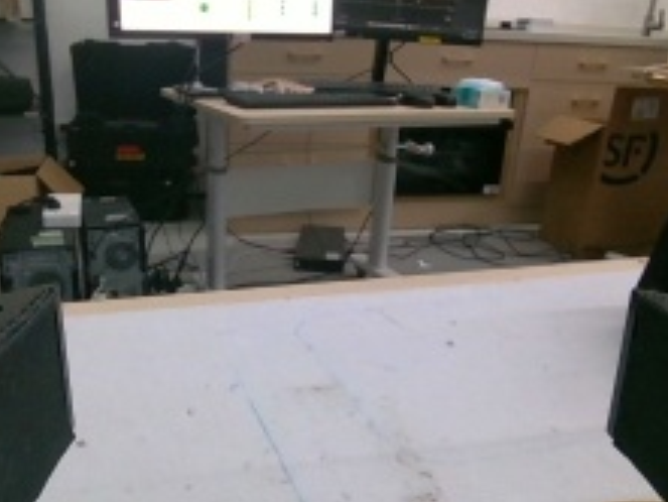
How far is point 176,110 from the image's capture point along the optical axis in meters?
2.872

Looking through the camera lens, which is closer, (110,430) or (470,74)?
(110,430)

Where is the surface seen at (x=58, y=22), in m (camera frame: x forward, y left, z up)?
(2.900, 1.239, 1.026)

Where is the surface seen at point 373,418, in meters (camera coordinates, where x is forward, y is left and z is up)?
(0.341, -0.020, -0.087)

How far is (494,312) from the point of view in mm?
483

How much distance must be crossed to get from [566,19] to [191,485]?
3498 mm

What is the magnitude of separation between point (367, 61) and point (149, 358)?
254.7 cm

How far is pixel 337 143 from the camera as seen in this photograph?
262.6cm

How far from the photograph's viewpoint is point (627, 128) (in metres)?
2.661

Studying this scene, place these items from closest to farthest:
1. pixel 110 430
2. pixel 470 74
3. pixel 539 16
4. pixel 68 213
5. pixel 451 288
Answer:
pixel 110 430, pixel 451 288, pixel 68 213, pixel 470 74, pixel 539 16

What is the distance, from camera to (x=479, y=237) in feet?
9.865

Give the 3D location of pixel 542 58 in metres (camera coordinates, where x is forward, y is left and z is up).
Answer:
(3.009, -0.903, 0.837)

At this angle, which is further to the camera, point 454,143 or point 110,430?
point 454,143

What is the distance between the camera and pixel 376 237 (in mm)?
2283

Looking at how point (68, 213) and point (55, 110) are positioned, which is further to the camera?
point (55, 110)

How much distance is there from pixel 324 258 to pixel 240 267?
1.055 ft

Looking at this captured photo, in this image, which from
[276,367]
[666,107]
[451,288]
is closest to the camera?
[276,367]

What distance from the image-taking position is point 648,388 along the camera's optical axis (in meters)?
0.097

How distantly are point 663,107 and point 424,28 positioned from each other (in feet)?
3.883

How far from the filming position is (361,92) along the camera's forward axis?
75.42 inches

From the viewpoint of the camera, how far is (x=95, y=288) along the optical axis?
1.660 m

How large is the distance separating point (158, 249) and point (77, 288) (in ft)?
3.619

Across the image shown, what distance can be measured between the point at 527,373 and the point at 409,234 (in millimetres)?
2621
